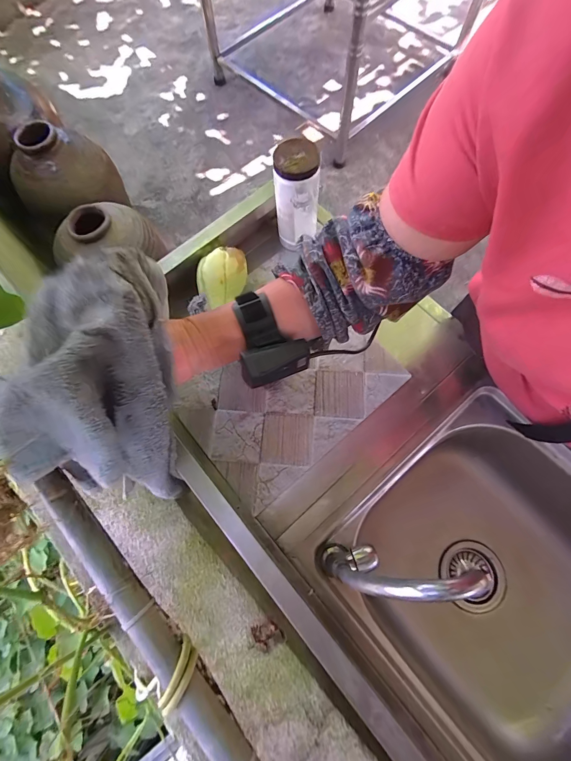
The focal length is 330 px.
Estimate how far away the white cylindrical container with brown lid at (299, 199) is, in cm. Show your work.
Edge pixels: (290, 138), (293, 250)
Actual size ≈ 16.7 cm
Apparent size = √((293 − 290)² + (250 − 138)²) = 112 px
Distance from the camera = focal length × actual size / apparent size = 330 × 16.7 / 112 = 49.2 cm
